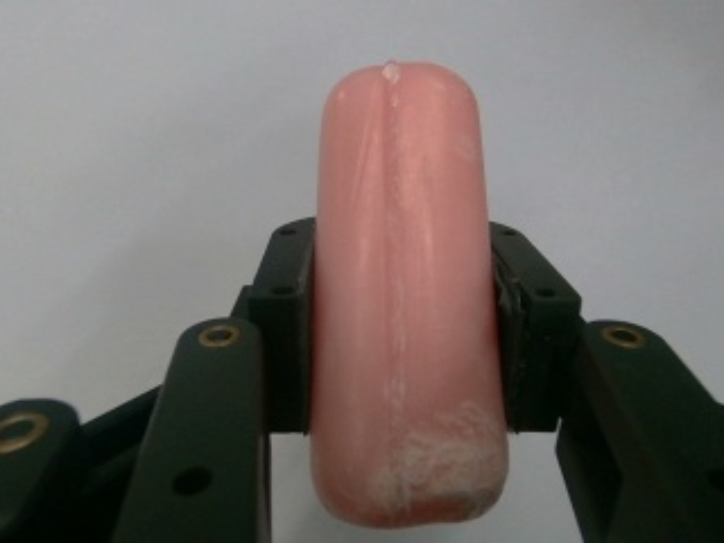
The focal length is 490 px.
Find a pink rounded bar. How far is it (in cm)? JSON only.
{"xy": [410, 444], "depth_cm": 7.5}
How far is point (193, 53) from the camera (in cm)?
20.4
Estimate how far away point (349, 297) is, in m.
0.08
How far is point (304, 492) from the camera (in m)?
0.15
